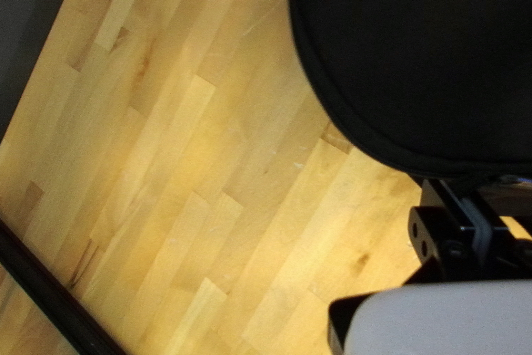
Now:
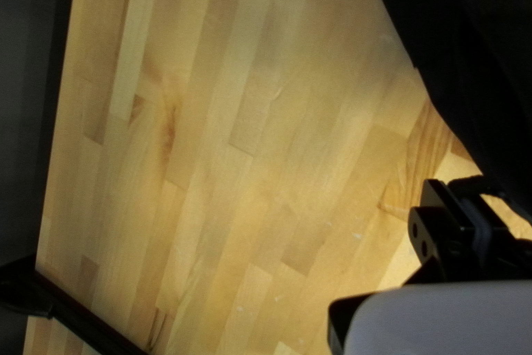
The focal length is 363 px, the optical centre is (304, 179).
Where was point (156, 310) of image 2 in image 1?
[89, 241]
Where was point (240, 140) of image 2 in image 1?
[207, 71]
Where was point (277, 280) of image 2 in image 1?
[215, 210]
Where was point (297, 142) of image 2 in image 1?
[258, 75]
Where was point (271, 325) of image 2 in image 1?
[200, 259]
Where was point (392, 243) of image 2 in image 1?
[330, 173]
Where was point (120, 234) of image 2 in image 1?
[73, 160]
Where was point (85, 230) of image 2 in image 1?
[40, 155]
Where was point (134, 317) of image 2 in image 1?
[65, 248]
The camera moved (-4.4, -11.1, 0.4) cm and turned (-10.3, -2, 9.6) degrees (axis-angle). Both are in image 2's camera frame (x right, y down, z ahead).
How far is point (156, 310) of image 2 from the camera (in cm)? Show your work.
Match in image 1: (89, 241)
Lens distortion: small
With the camera's turn undone = (89, 241) rotated by (10.3, 2, -9.6) degrees = (118, 207)
Disparity in y = 207 - 310 = -103 px
Pixels from centre = 207 - 179 = 28 px
Depth = (focal length × move down - pixels from centre × move ahead) / disparity = (363 × (-11.1) - 28 × 0.4) / (-103) = (-4029.3 - 11.2) / (-103) = -4040.5 / (-103) = 39.2 cm
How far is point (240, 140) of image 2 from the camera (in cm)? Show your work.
Match in image 1: (207, 71)
Lens distortion: small
With the camera's turn undone = (207, 71) rotated by (10.3, 2, -9.6) degrees = (191, 15)
Disparity in y = 15 - 140 = -125 px
Pixels from centre = 15 - 179 = -164 px
Depth = (focal length × move down - pixels from centre × move ahead) / disparity = (363 × (-11.1) - (-164) × 0.4) / (-125) = (-4029.3 - (-65.6)) / (-125) = -3963.7 / (-125) = 31.7 cm
